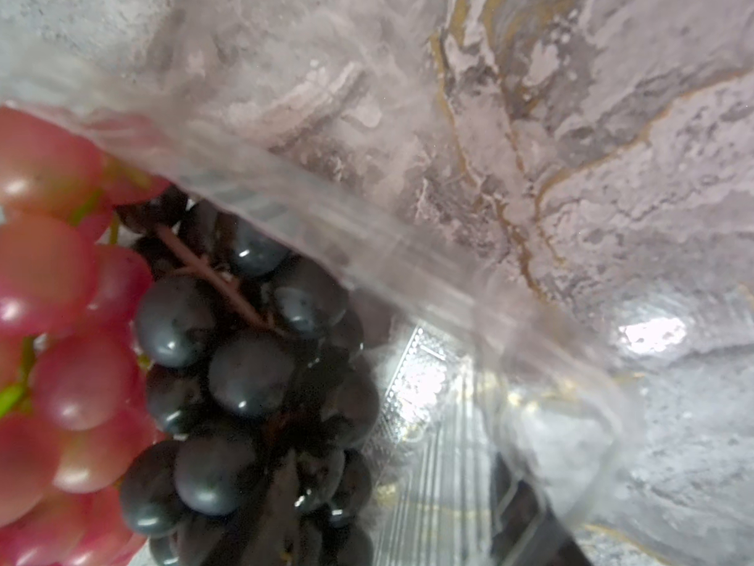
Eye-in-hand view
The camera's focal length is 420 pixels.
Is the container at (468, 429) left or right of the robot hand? right
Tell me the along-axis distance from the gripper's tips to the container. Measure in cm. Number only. 2.3
